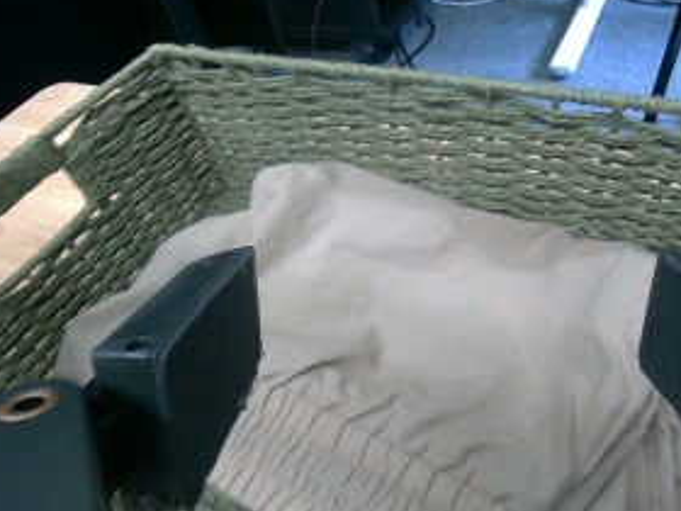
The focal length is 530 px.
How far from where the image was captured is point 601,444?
0.670 ft

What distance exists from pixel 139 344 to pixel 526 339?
0.668 feet

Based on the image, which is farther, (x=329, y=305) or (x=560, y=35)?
(x=560, y=35)

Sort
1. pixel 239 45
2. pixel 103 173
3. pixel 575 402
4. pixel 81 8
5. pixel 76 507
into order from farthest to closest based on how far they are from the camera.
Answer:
pixel 239 45 > pixel 81 8 > pixel 103 173 > pixel 575 402 > pixel 76 507

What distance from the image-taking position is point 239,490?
0.745 feet

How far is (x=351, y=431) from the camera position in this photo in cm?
23.2

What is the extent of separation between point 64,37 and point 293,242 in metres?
1.264

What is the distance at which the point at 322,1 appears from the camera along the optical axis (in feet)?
5.189

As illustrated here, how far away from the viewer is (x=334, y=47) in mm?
1698

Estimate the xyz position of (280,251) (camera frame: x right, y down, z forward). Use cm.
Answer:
(-3.2, -0.2, 29.4)

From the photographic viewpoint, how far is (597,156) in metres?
0.224

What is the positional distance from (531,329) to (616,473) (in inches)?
2.75

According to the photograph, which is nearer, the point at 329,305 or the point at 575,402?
the point at 575,402

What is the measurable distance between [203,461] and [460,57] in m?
1.687

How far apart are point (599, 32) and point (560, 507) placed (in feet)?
5.382

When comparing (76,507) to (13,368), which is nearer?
(76,507)

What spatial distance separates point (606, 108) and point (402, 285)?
0.128 metres

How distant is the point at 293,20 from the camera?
1667 millimetres

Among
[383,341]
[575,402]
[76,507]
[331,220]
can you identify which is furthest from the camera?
[331,220]

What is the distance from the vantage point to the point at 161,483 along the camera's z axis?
7.2 centimetres

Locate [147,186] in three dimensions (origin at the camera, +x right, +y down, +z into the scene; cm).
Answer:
(-12.2, -4.4, 35.3)

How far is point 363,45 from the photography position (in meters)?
1.670

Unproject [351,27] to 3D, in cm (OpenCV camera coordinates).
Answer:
(3.6, -68.9, 160.6)
